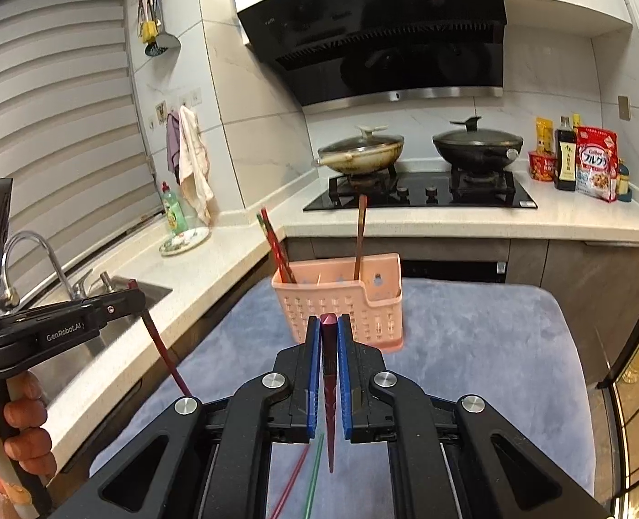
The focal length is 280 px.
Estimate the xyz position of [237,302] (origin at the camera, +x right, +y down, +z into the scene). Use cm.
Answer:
(-21.5, 11.2, 71.4)

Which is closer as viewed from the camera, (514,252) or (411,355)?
(411,355)

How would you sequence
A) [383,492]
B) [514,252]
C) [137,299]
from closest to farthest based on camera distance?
[137,299] < [383,492] < [514,252]

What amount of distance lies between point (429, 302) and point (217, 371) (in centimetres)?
42.5

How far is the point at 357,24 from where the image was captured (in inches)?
27.09

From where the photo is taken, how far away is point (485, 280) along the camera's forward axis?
2.377ft

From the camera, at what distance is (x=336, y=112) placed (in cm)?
120.5

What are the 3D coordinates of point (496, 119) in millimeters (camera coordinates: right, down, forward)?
(744, -596, 923)

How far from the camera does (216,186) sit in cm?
94.2

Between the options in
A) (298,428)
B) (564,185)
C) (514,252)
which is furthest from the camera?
(564,185)

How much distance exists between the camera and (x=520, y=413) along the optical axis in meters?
0.271

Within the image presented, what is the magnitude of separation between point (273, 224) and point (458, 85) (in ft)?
2.957

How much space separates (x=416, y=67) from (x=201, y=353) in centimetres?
116.2

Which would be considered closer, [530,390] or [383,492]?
[383,492]

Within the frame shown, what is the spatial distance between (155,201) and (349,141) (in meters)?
0.853

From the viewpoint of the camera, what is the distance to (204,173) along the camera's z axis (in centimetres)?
90.9

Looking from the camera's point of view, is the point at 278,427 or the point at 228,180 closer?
the point at 278,427

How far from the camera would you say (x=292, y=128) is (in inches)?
46.36

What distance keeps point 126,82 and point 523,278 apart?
5.408ft

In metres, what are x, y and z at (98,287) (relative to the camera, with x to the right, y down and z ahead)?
(-0.773, 0.101, 0.763)

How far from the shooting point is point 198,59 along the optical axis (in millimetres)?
706

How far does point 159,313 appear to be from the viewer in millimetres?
568

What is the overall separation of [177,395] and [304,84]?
3.929 feet
